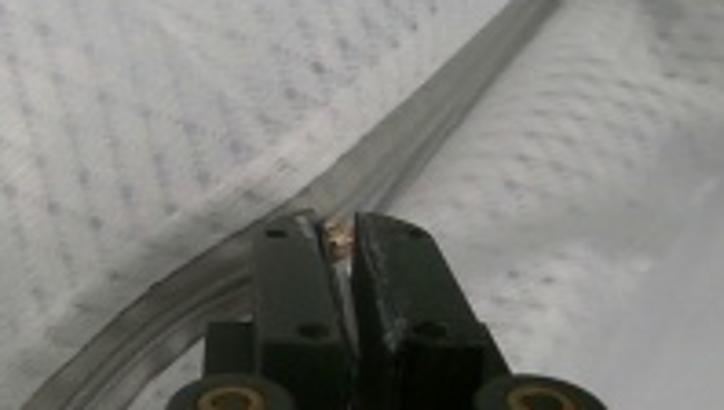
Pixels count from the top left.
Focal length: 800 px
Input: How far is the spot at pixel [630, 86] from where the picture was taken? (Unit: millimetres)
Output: Its depth is about 198 mm.
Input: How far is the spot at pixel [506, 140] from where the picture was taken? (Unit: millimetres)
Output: Its depth is about 181 mm.
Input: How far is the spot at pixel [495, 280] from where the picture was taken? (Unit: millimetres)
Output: Its depth is about 160 mm.
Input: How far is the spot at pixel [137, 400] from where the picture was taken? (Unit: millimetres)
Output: Its depth is about 119 mm.
